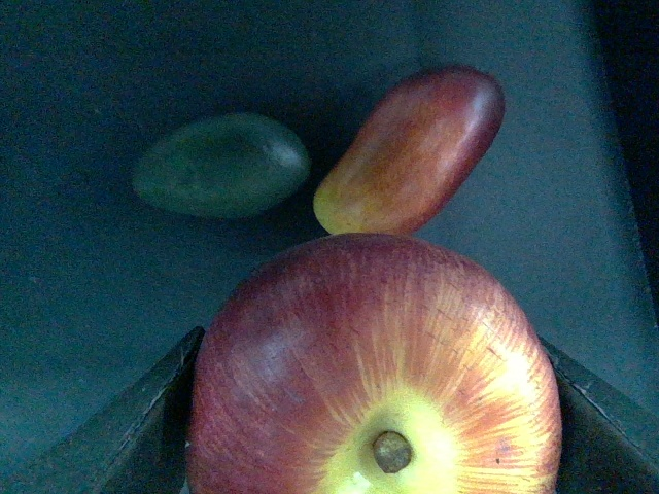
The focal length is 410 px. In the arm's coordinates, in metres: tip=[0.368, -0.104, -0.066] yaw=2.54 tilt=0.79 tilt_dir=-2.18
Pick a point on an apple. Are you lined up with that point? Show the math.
Apple: at (360, 298)
Spot straight below the gripper: (361, 343)
Offset right in the image ~ -0.004 m
Offset up in the image ~ 0.006 m
Image right, in the arm's axes = (cos(yaw), sin(yaw)) = (cos(2.54), sin(2.54)) = (-0.824, 0.566)
Image up, in the arm's axes = (-sin(yaw), cos(yaw)) = (-0.566, -0.824)
Move = offset right * image right + offset up * image up = -0.004 * (-0.824, 0.566) + 0.006 * (-0.566, -0.824) = (0.000, -0.007) m
New position = tip + move = (0.368, -0.104) + (0.000, -0.007) = (0.368, -0.111) m
Length of the move = sqrt(0.000**2 + (-0.007)**2) = 0.007 m
Lined up (within 0.02 m)? 0.007 < 0.02, so yes
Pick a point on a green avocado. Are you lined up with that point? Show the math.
Green avocado: at (221, 166)
Spot straight below the gripper: (361, 343)
Offset right in the image ~ -0.064 m
Offset up in the image ~ 0.095 m
Image right, in the arm's axes = (cos(yaw), sin(yaw)) = (cos(2.54), sin(2.54)) = (-0.824, 0.566)
Image up, in the arm's axes = (-sin(yaw), cos(yaw)) = (-0.566, -0.824)
Move = offset right * image right + offset up * image up = -0.064 * (-0.824, 0.566) + 0.095 * (-0.566, -0.824) = (-0.001, -0.115) m
New position = tip + move = (0.368, -0.104) + (-0.001, -0.115) = (0.367, -0.219) m
Length of the move = sqrt((-0.001)**2 + (-0.115)**2) = 0.115 m
Lined up (within 0.02 m)? 0.115 >= 0.02, so no
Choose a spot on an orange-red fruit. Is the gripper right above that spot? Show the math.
Orange-red fruit: at (412, 154)
Spot straight below the gripper: (361, 343)
Offset right in the image ~ 0.033 m
Offset up in the image ~ 0.098 m
Image right, in the arm's axes = (cos(yaw), sin(yaw)) = (cos(2.54), sin(2.54)) = (-0.824, 0.566)
Image up, in the arm's axes = (-sin(yaw), cos(yaw)) = (-0.566, -0.824)
Move = offset right * image right + offset up * image up = 0.033 * (-0.824, 0.566) + 0.098 * (-0.566, -0.824) = (-0.083, -0.062) m
New position = tip + move = (0.368, -0.104) + (-0.083, -0.062) = (0.285, -0.166) m
Length of the move = sqrt((-0.083)**2 + (-0.062)**2) = 0.104 m
Lined up (within 0.02 m)? 0.104 >= 0.02, so no
